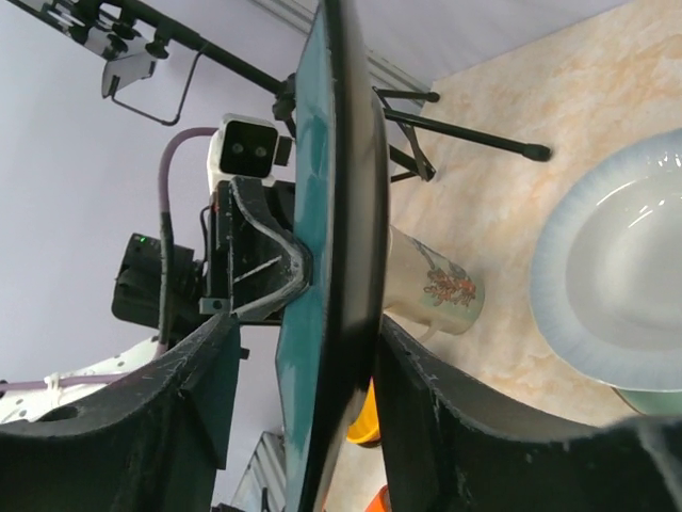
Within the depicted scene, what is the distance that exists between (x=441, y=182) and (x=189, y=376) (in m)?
0.653

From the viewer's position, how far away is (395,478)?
0.347 ft

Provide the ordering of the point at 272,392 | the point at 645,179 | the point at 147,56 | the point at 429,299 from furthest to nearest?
the point at 272,392 > the point at 147,56 > the point at 429,299 > the point at 645,179

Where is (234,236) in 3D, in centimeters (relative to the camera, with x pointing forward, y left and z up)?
(30.2, 7.0, 1.3)

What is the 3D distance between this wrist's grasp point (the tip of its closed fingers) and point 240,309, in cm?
13.9

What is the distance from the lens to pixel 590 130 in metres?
0.490

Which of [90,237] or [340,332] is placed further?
[90,237]

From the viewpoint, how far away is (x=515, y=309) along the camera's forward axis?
18.96 inches

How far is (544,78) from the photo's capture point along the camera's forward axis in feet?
1.939

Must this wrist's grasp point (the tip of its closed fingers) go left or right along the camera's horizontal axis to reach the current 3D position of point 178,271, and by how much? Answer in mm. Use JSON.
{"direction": "left", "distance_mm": 116}

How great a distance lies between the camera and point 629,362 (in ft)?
0.992

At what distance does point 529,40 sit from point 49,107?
0.720 m

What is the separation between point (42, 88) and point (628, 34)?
2.592 feet

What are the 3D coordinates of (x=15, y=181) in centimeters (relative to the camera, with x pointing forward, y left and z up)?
(68.9, 51.2, 11.7)

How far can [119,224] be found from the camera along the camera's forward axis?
2.463 feet

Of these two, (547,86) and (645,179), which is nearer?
(645,179)

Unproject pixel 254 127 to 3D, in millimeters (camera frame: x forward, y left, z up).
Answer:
(341, 65, 96)

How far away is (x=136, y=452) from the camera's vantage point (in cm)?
6.1

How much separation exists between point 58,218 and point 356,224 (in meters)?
0.780

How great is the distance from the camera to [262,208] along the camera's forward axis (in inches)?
11.82

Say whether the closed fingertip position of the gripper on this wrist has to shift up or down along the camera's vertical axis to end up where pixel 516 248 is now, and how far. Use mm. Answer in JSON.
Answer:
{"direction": "up", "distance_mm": 30}

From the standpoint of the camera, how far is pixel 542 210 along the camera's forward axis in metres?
0.502

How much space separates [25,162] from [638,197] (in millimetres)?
800

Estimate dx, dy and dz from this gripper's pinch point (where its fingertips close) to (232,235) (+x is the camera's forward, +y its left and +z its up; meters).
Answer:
(0.153, 0.059, 0.035)

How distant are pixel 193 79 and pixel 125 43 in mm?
282

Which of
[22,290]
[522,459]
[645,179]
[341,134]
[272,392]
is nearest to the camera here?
[522,459]
